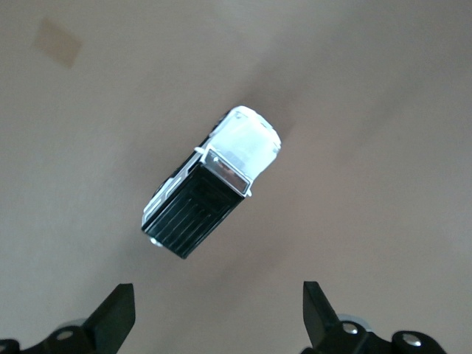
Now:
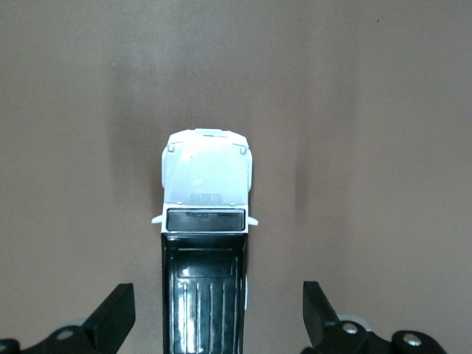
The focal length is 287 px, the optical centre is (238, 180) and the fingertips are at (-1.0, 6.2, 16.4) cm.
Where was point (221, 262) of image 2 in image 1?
[218, 202]
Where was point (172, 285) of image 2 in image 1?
[181, 193]
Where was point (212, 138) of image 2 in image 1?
[264, 128]
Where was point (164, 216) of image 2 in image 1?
[206, 152]
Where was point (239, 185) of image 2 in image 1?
[257, 167]
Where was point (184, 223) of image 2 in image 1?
[213, 164]
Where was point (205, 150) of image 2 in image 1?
[255, 133]
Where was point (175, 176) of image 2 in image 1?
[228, 134]
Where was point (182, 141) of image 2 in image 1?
[247, 117]
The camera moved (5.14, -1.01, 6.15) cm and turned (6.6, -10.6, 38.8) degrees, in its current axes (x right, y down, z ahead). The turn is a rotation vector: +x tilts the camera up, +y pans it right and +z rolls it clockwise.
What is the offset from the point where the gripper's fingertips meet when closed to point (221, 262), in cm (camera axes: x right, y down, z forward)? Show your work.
Same point in image 1: (218, 202)
Lens distortion: small
Without the rotation = (218, 202) rotated by (-6.6, 10.6, -38.8) degrees = (297, 224)
Disparity in x = 297 - 221 = 76 px
Pixels from centre = 297 - 238 = 59 px
Depth = (focal length × move right - pixels from centre × move ahead) / disparity = (287 × 5.14 - 59 × 6.15) / 76 = (1475.18 - 362.85) / 76 = 1112.33 / 76 = 14.6 cm
Right of the camera = (x - centre x) × depth / focal length = (221 - 238) × 14.6 / 287 = -0.9 cm
Down from the camera = (y - centre y) × depth / focal length = (262 - 180) × 14.6 / 287 = 4.2 cm
From the fingertips = (right, down, depth) - fingertips = (-0.9, 4.2, 14.6) - (-1.0, 6.2, 16.4) = (0.1, -2.0, -1.8) cm
Between the fingers? no
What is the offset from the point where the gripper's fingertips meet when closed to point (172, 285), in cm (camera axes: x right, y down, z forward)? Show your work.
Same point in image 1: (181, 193)
Lens distortion: small
Without the rotation = (181, 193) rotated by (-6.6, 10.6, -38.8) degrees = (262, 239)
Disparity in x = 262 - 172 = 90 px
Pixels from centre = 262 - 238 = 24 px
Depth = (focal length × move right - pixels from centre × move ahead) / disparity = (287 × 5.14 - 24 × 6.15) / 90 = (1475.18 - 147.6) / 90 = 1327.58 / 90 = 14.8 cm
Right of the camera = (x - centre x) × depth / focal length = (172 - 238) × 14.8 / 287 = -3.4 cm
Down from the camera = (y - centre y) × depth / focal length = (285 - 180) × 14.8 / 287 = 5.4 cm
From the fingertips = (right, down, depth) - fingertips = (-3.4, 5.4, 14.8) - (-1.0, 6.2, 16.4) = (-2.4, -0.8, -1.6) cm
Between the fingers? maybe
